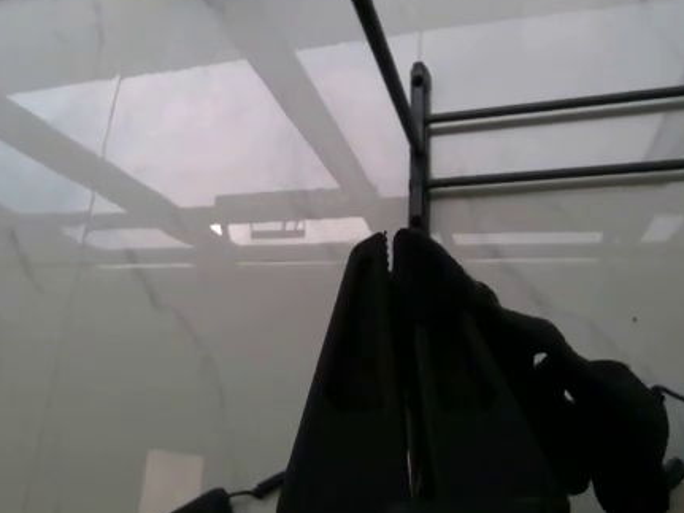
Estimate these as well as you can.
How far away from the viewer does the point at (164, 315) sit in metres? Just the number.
1.037
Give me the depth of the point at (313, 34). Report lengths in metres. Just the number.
1.167
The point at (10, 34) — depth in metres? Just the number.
1.458
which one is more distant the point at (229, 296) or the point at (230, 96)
point at (230, 96)
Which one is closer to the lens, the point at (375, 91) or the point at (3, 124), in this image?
point at (375, 91)
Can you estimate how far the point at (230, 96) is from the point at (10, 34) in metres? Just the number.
0.787
